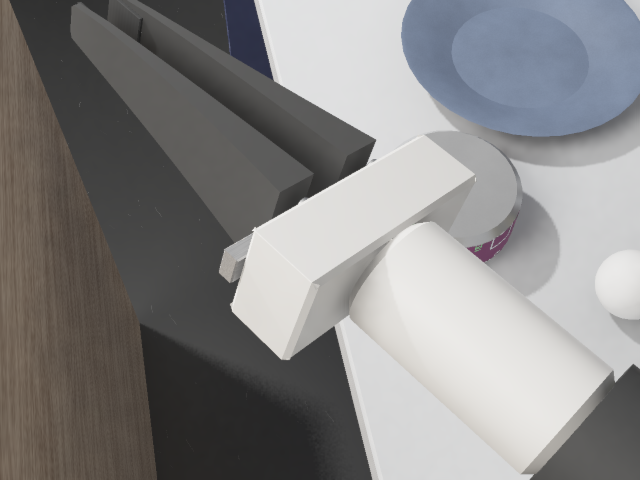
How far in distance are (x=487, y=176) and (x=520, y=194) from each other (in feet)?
0.072

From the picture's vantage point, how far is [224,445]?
3.827 feet

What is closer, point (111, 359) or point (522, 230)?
point (522, 230)

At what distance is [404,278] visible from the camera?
249 mm

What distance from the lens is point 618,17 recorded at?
598mm

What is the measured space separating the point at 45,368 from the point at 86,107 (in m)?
0.947

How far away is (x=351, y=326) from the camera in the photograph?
48.9cm

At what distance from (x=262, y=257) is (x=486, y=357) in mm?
70

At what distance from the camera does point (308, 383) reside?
121.4 cm

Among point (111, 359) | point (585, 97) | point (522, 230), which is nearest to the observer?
point (522, 230)

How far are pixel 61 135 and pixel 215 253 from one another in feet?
1.591

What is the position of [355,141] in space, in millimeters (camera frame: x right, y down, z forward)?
(12, -33, 282)

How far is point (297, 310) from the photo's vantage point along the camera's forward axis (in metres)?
0.243

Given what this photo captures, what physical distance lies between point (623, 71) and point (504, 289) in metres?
0.380

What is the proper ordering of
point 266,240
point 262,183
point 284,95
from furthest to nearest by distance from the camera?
point 284,95
point 262,183
point 266,240

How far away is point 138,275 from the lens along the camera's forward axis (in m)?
1.306

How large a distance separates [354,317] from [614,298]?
25.7 cm

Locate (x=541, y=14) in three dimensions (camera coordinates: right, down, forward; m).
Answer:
(0.161, -0.164, 0.617)

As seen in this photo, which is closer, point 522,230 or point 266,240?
point 266,240

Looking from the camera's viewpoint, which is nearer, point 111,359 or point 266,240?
point 266,240

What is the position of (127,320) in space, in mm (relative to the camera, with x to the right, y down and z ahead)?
(-257, 108, 1131)

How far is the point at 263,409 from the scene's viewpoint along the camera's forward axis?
47.00 inches

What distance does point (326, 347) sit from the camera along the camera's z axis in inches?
48.98
